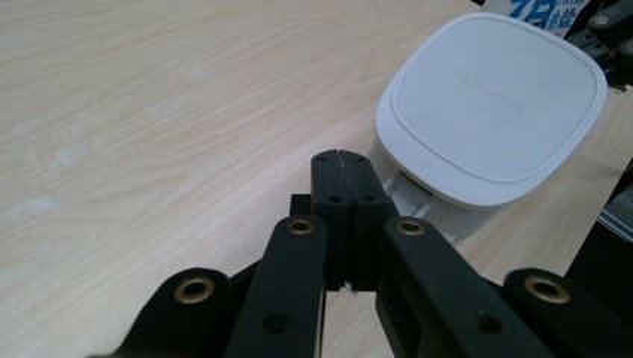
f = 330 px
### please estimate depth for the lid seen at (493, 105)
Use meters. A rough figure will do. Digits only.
0.15

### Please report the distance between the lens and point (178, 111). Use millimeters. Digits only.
280

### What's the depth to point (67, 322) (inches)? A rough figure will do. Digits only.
7

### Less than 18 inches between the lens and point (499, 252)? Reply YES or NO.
YES

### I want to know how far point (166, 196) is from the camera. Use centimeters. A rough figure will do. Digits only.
23

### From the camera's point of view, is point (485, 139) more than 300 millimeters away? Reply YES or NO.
NO

